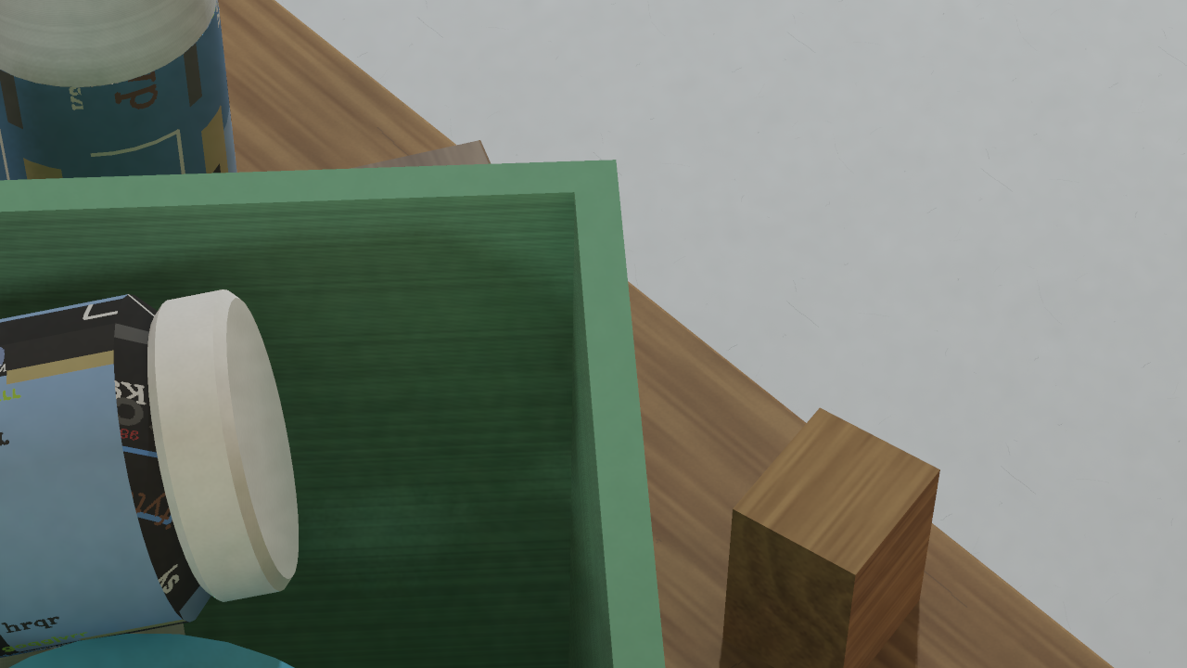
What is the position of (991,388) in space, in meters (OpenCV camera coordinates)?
(0.262, 0.036, 1.886)

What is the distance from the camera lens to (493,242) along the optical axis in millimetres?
590

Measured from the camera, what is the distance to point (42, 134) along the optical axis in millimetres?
694

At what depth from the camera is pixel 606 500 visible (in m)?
0.526

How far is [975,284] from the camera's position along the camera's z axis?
6.396 ft

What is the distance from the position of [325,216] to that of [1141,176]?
1510mm

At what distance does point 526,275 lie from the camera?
1.961ft

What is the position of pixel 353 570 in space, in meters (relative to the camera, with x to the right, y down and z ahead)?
(-0.056, 0.055, 0.667)

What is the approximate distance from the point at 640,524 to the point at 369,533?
148mm

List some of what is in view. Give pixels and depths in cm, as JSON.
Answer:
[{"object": "jar", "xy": [137, 468], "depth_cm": 51.8}]

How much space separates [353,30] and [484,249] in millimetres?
1548

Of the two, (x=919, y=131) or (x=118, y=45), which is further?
(x=919, y=131)

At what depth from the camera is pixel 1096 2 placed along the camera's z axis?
2.149m

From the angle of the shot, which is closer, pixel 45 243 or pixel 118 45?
pixel 45 243

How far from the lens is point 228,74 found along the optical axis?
854mm

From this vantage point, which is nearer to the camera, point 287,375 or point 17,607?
point 17,607

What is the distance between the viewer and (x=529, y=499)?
65.2cm

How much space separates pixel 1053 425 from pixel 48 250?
134.7cm
